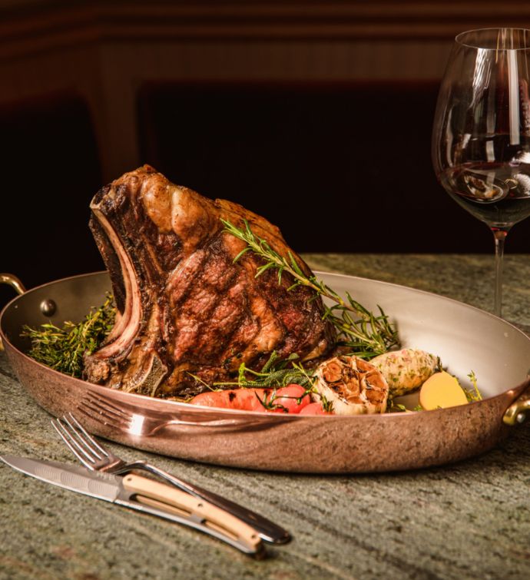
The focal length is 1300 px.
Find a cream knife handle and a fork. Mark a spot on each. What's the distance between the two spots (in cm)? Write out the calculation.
Cream knife handle: at (190, 508), depth ≈ 90.6 cm
Fork: at (120, 466), depth ≈ 97.8 cm
Offset across the image ≈ 5.9 cm
Depth offset = 97.8 - 90.6 = 7.2 cm
Straight-line distance = √(offset across the image² + depth offset²) = √(5.9² + 7.2²) = 9.3 cm
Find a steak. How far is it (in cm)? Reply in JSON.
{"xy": [193, 292], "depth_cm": 111.4}
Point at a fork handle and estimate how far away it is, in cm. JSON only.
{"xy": [229, 506], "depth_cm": 91.2}
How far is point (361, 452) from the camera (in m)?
0.96
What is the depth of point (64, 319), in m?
1.26
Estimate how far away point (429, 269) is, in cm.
152.3
